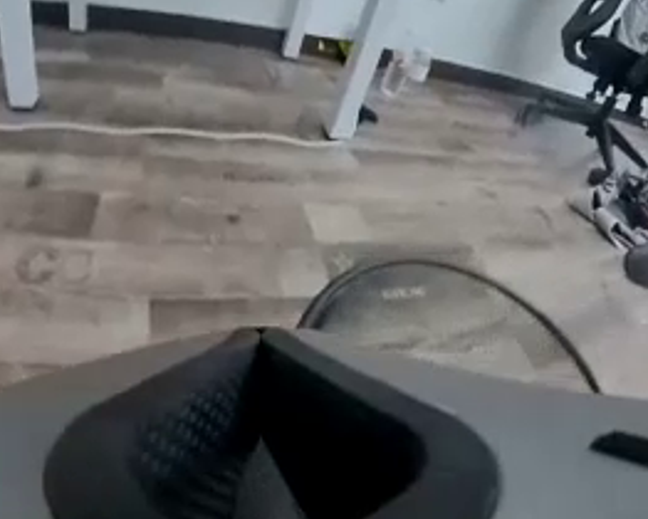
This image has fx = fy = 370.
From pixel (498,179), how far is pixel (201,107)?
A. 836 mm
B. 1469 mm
A. 836 mm
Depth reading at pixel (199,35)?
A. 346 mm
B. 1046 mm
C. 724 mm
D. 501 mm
B. 1046 mm
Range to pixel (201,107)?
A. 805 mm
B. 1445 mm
A. 805 mm
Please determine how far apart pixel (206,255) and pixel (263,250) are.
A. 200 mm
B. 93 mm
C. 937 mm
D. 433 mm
B. 93 mm
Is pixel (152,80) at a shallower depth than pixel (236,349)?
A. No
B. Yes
A. No
